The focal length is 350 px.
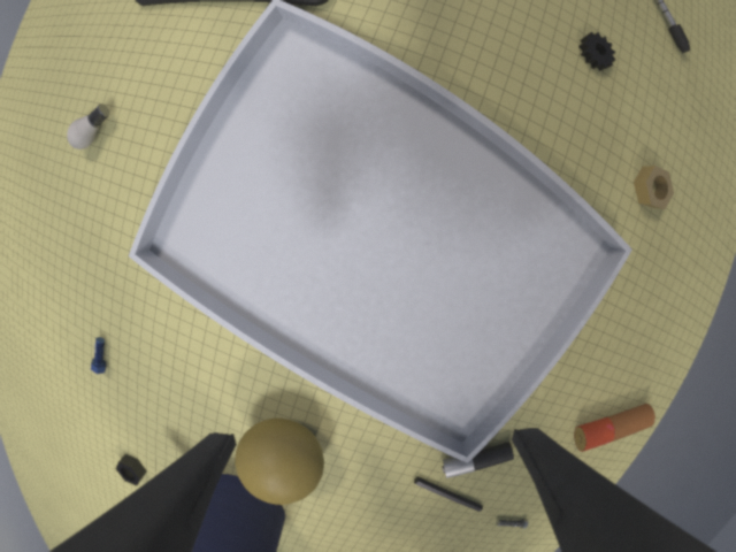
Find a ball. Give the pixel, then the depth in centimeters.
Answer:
[280, 461], 17.3 centimeters

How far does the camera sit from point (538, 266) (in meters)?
0.19

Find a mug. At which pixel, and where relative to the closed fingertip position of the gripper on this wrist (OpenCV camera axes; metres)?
[239,521], offset (-0.092, 0.127, 0.107)

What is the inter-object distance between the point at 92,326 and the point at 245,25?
23.9cm

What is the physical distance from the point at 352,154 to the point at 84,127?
18.0 cm

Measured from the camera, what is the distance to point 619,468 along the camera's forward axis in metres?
0.23

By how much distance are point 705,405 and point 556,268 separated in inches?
85.33

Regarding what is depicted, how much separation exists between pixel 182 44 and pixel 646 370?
0.41 meters

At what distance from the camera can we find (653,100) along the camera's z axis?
0.17 meters

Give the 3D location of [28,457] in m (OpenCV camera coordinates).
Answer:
(-0.443, 0.236, 0.261)

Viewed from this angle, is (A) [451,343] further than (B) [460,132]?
Yes

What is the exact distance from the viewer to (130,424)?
0.23m

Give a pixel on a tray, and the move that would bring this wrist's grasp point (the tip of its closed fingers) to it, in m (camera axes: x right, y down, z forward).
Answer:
(375,234), offset (0.002, -0.069, 0.102)

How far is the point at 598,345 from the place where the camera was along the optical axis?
205 millimetres

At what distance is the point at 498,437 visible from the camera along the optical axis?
0.728 feet

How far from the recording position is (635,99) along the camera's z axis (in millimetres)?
168

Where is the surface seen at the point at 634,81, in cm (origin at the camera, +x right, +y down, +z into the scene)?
(18.0, -13.2, 16.5)

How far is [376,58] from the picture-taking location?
15.8cm

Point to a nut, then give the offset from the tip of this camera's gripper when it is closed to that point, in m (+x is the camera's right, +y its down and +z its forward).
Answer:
(660, 186), offset (0.195, -0.106, 0.086)

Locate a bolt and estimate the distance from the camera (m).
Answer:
[99,357], 0.208 m

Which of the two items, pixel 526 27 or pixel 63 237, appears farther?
pixel 63 237

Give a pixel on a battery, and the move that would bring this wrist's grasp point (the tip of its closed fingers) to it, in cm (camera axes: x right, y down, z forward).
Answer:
[480, 460], offset (7.6, 8.1, 12.4)
